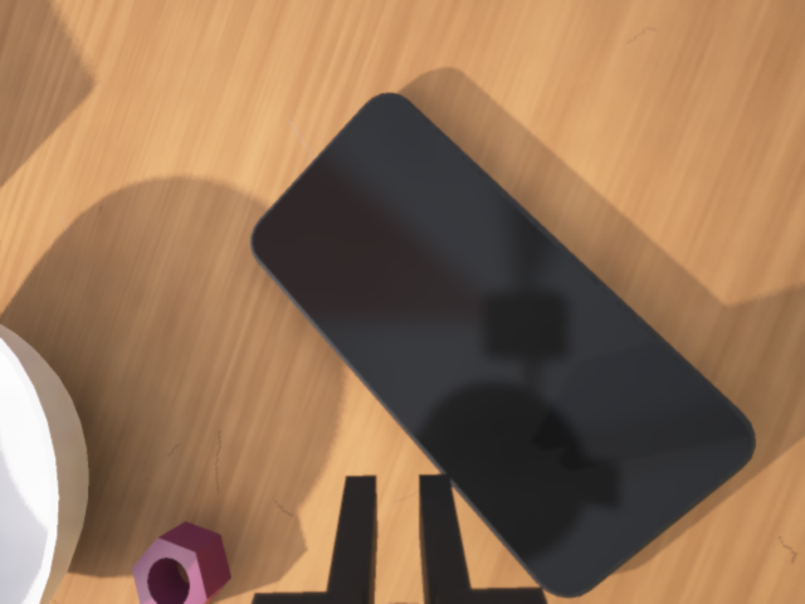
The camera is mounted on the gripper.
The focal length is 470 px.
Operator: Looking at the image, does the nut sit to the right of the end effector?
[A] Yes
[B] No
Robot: [B]
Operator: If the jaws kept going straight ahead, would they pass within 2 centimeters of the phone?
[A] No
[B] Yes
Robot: [A]
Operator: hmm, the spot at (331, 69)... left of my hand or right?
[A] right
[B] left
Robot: [B]
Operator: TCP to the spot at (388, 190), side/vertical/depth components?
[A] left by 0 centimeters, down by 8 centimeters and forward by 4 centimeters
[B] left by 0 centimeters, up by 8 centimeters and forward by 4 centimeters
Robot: [B]
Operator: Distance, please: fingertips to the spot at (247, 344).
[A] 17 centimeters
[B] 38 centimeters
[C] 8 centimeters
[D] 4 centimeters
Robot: [C]
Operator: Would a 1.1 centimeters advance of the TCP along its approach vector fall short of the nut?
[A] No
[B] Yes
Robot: [B]
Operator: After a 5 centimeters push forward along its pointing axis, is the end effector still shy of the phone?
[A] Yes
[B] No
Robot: [B]
